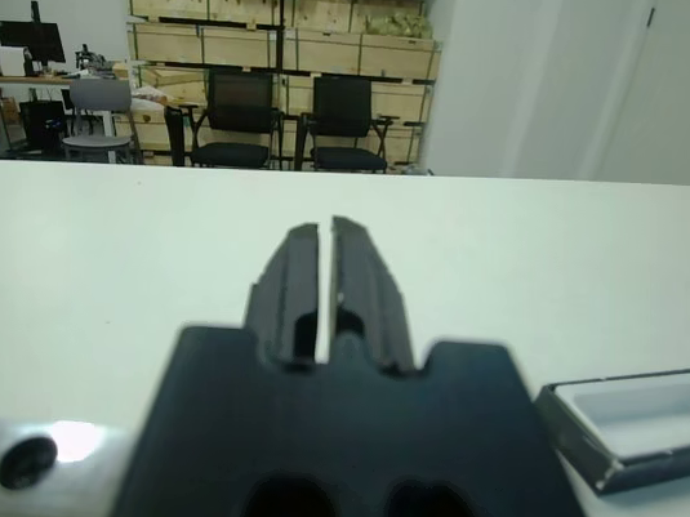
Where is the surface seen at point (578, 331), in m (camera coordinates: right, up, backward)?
(0.173, -0.055, -0.294)

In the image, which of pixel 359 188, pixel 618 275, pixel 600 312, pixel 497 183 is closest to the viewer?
pixel 600 312

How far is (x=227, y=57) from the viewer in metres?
2.66

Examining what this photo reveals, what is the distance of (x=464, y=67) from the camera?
8.832 ft

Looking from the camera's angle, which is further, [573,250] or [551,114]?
[551,114]

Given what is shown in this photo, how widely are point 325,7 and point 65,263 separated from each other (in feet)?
9.73

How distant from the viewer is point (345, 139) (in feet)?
9.16

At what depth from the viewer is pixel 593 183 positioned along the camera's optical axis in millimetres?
776

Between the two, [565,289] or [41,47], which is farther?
[41,47]

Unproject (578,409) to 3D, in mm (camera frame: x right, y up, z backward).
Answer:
(114, -74, -193)

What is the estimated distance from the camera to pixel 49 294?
266mm

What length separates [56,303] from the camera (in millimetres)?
258

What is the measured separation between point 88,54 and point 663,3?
153.59 inches

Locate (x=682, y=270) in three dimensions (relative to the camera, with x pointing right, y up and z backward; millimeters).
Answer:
(356, -12, -421)

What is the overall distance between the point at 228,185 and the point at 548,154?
297.3cm

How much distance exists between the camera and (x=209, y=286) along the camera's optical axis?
299mm

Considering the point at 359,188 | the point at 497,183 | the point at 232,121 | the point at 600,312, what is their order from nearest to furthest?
the point at 600,312
the point at 359,188
the point at 497,183
the point at 232,121

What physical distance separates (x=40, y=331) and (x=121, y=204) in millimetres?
259

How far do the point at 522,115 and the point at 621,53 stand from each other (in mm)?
713

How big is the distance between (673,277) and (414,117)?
9.010 ft

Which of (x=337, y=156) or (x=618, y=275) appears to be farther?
(x=337, y=156)

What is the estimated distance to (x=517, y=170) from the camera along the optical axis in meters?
2.96

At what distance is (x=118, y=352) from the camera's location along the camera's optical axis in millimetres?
221
